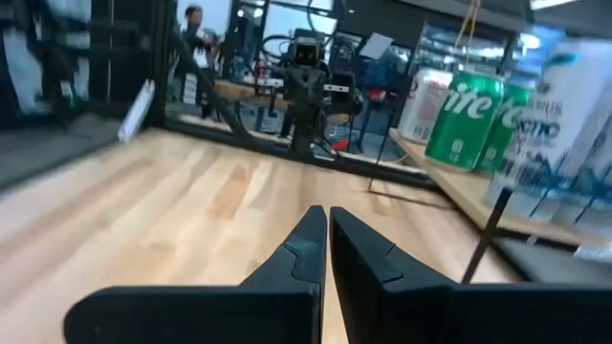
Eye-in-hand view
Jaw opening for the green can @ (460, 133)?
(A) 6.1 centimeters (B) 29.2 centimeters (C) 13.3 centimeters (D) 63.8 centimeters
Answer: A
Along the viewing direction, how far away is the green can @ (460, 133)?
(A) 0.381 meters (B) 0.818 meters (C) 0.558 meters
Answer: A
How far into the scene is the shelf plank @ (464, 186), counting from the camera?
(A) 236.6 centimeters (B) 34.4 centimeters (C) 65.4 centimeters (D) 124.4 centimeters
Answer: B
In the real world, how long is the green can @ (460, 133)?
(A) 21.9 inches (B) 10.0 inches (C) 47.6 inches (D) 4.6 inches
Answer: D
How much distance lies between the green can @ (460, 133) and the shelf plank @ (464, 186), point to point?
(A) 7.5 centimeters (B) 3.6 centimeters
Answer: A
